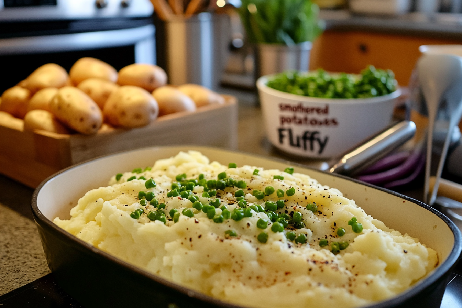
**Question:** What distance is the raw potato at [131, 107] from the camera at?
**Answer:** 70.3 cm

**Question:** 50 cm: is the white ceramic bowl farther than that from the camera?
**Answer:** yes

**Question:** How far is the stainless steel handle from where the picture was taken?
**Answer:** 65.9 cm

